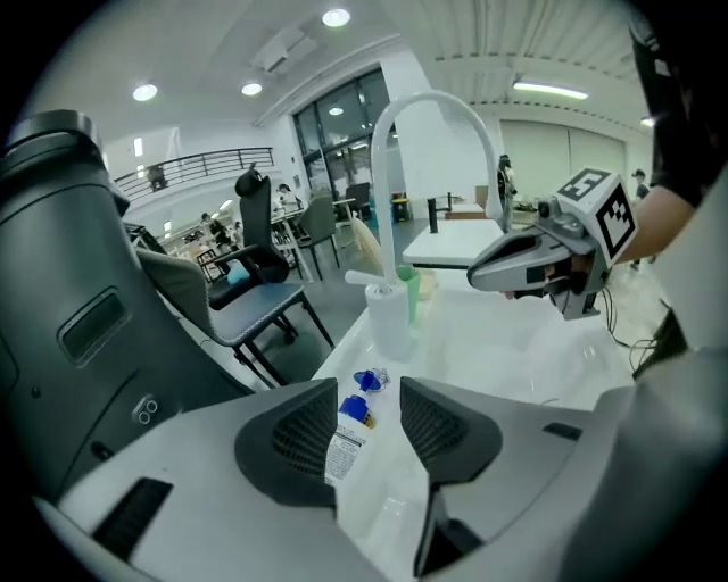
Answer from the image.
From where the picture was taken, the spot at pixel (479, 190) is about 3.03 m away.
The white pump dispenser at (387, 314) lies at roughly 0.21 m from the camera.
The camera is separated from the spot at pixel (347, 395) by 0.21 m.
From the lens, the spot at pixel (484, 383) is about 0.19 m away.
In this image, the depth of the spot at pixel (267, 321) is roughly 0.56 m.
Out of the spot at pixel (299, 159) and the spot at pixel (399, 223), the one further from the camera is the spot at pixel (299, 159).
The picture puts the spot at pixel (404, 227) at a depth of 3.47 m.
